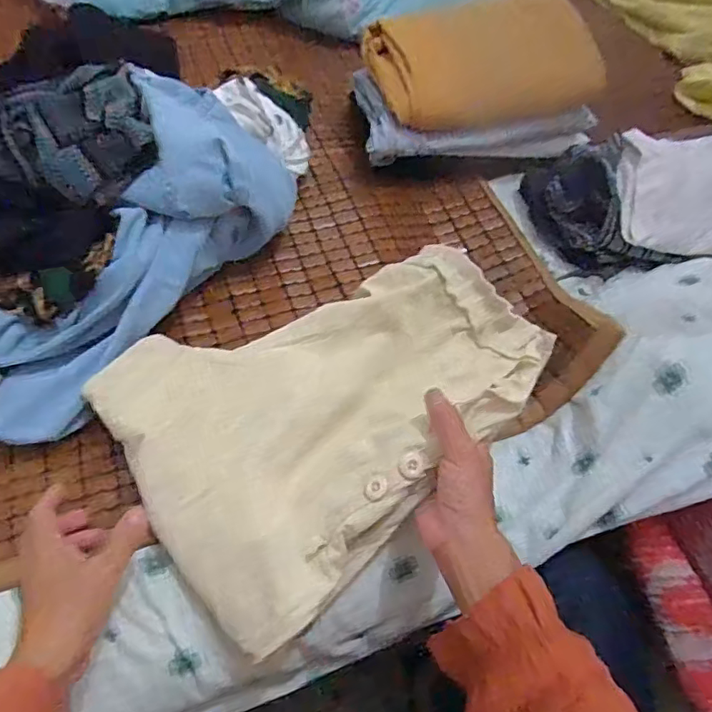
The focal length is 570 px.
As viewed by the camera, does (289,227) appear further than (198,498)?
Yes

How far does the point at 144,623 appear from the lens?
42.7 cm

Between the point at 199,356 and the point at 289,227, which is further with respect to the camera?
the point at 289,227

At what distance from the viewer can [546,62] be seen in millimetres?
652

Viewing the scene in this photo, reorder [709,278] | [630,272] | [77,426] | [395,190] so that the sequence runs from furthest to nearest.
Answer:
[395,190] > [630,272] > [709,278] > [77,426]

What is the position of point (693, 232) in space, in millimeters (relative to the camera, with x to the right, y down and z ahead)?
(338, -123, 593)

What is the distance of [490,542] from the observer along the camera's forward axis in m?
0.394

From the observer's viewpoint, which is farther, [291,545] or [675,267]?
[675,267]

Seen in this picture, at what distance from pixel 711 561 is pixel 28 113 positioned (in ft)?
2.315

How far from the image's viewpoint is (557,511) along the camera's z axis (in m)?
0.478

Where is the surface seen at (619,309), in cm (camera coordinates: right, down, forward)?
(24.8, -4.3, 55.1)

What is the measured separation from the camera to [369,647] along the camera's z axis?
0.482 metres

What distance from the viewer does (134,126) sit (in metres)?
0.511

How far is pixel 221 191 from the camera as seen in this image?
521 millimetres

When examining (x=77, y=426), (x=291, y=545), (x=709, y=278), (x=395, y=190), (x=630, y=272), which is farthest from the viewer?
(x=395, y=190)

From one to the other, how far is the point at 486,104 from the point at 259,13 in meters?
0.440

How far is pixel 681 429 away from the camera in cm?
45.9

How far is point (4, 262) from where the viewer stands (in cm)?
47.7

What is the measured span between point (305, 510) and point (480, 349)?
0.213 m

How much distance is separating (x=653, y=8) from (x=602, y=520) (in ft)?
3.249

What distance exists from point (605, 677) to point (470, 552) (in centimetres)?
10.8

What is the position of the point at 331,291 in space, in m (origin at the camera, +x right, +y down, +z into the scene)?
(-0.026, -0.068, 0.603)

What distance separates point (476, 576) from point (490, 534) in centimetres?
3.1
